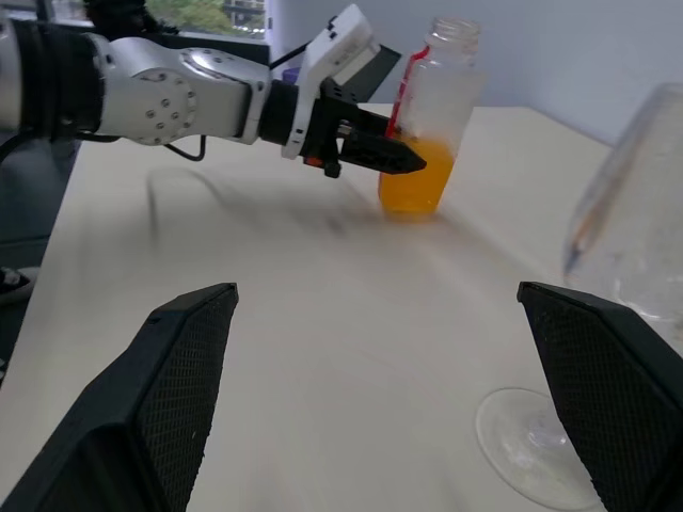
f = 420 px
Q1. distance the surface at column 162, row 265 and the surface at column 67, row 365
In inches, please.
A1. about 3.7 in

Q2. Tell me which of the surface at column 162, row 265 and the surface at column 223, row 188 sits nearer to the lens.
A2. the surface at column 162, row 265

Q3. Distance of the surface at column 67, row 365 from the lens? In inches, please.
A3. about 8.9 in

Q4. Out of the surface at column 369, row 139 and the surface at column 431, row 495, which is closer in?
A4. the surface at column 431, row 495

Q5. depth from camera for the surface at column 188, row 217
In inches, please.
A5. about 14.0 in

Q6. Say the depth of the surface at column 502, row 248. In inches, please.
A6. about 15.2 in

